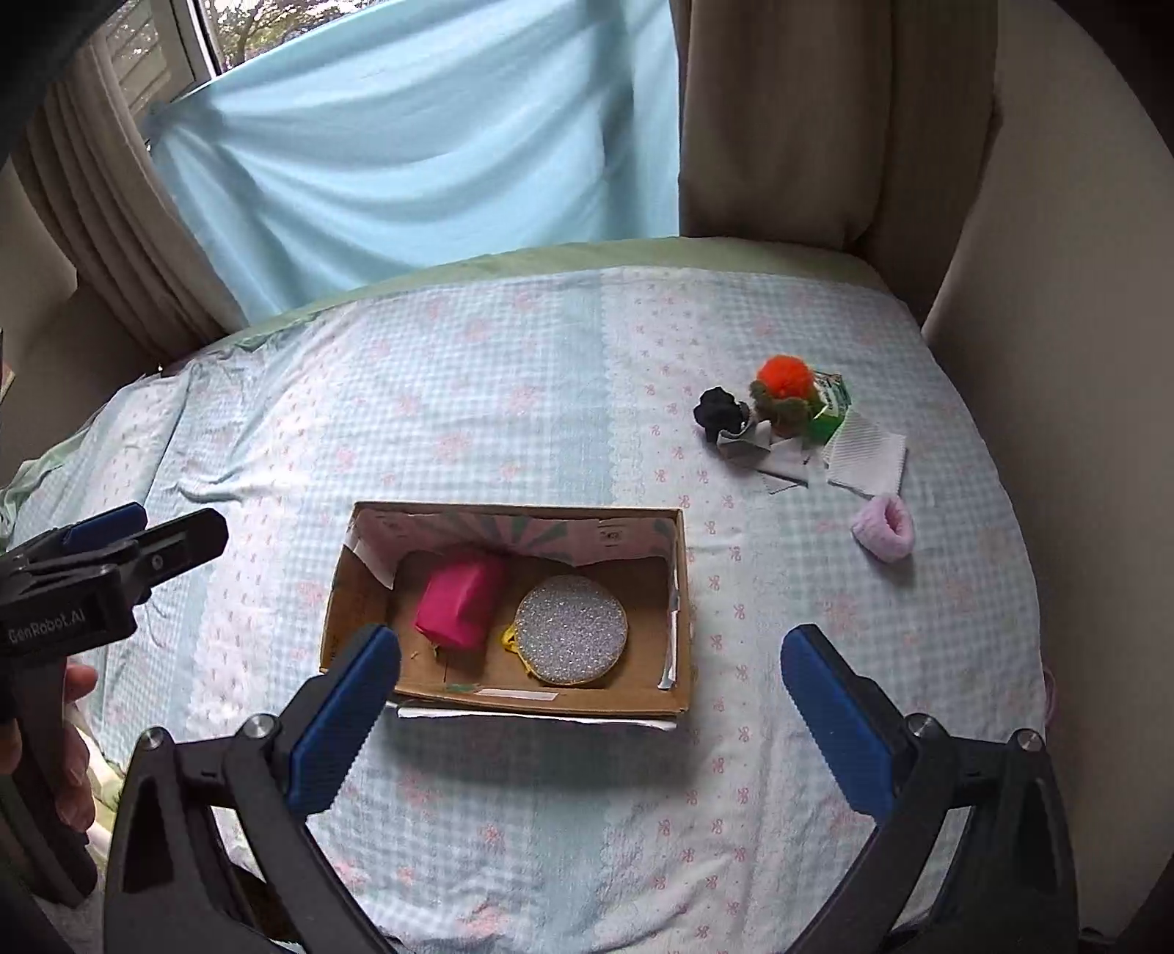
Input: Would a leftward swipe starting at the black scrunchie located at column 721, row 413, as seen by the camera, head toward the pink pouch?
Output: yes
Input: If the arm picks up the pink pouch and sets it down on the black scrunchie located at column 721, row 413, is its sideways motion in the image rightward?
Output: yes
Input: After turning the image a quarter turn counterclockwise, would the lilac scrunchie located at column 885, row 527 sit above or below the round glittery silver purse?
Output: above
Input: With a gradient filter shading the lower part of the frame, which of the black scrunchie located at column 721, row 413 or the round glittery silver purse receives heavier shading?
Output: the round glittery silver purse
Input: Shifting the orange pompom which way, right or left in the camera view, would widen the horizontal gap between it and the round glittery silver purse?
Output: right
